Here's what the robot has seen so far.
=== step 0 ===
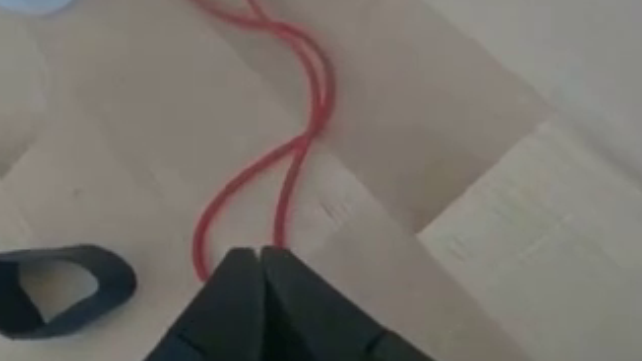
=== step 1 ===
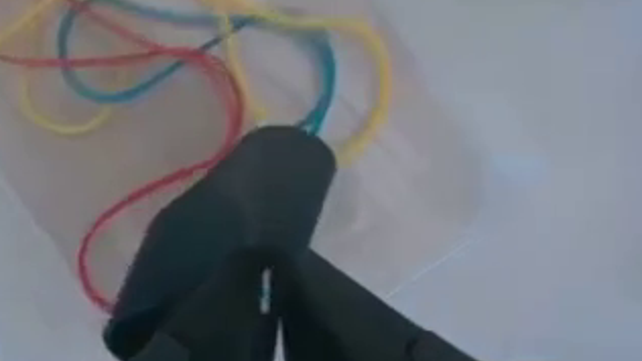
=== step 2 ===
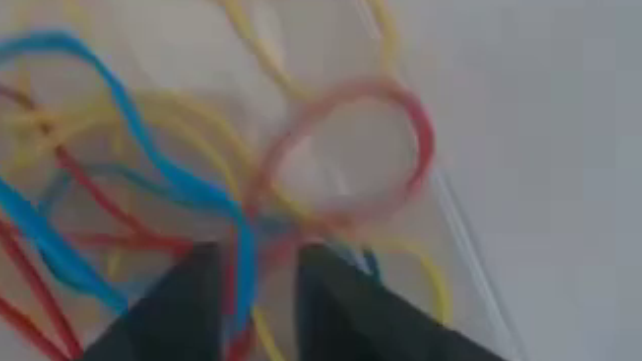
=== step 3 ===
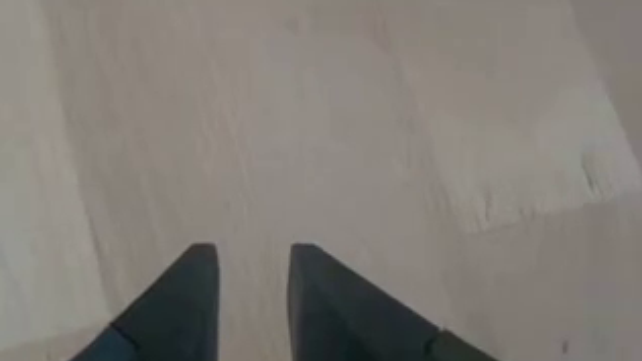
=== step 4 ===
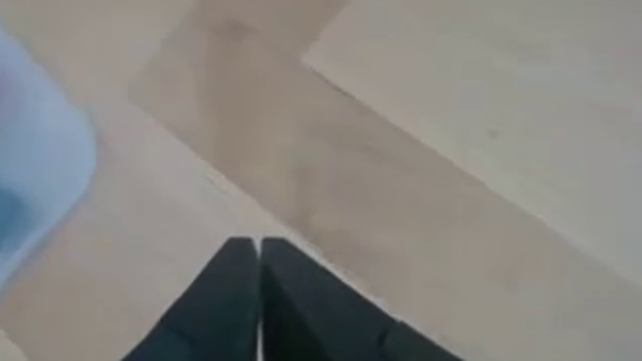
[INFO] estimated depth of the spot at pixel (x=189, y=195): 22.4 centimetres.
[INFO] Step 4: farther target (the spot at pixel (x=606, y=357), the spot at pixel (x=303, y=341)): The spot at pixel (x=606, y=357).
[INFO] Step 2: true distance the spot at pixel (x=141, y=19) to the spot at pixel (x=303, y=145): 4.5 centimetres.
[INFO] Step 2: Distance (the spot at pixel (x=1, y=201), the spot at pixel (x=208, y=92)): 5.0 centimetres.
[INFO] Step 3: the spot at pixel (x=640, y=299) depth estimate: 17.5 centimetres.
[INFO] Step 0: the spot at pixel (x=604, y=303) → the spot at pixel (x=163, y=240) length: 12.0 centimetres.
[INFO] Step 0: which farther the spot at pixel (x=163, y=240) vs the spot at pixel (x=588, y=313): The spot at pixel (x=163, y=240).
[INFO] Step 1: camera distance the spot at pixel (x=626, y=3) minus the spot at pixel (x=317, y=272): 11.2 centimetres.
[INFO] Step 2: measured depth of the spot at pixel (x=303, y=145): 14.6 centimetres.
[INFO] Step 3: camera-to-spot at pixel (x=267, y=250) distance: 17.5 centimetres.
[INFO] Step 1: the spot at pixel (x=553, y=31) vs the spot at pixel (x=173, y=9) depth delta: 2.8 centimetres.
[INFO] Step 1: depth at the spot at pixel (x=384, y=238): 20.0 centimetres.
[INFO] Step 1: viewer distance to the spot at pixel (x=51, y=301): 18.1 centimetres.
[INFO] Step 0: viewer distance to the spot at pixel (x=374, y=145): 18.9 centimetres.
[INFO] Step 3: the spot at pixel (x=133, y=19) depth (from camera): 18.8 centimetres.
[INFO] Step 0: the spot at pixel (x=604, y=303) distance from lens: 16.9 centimetres.
